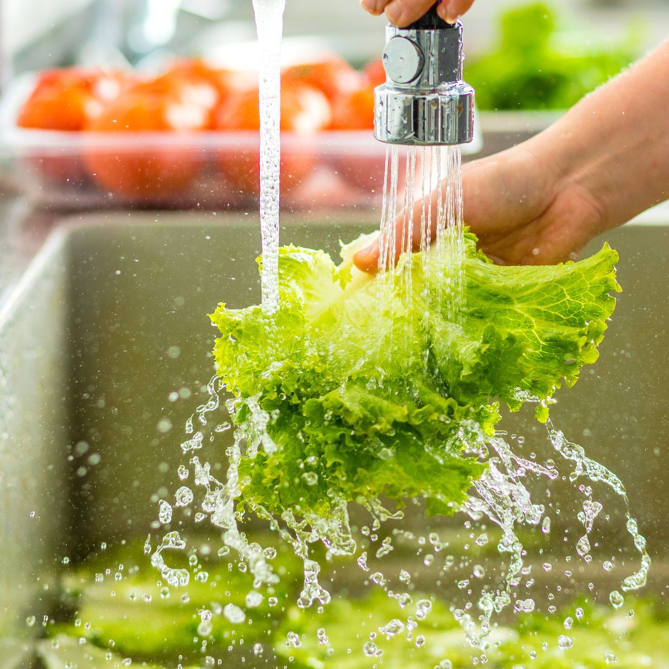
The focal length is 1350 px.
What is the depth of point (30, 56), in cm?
117.0
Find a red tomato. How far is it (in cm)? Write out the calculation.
Pixel: (155, 158)
Edge pixels: (120, 193), (180, 86)
Size in pixels = sqrt((180 - 120)**2 + (193 - 86)**2) = 123 px
Actual size ~ 8.2 cm
Distance = focal length * actual size / size in pixels = 1350 * 8.2 / 123 = 90.0 cm
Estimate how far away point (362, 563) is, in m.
0.882
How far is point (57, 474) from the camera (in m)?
0.822
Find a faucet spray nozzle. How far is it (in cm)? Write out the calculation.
Pixel: (423, 86)
Edge pixels: (422, 144), (432, 6)
Size in pixels = sqrt((432 - 422)**2 + (144 - 6)**2) = 138 px
Actual size ~ 6.5 cm
Distance = focal length * actual size / size in pixels = 1350 * 6.5 / 138 = 63.6 cm
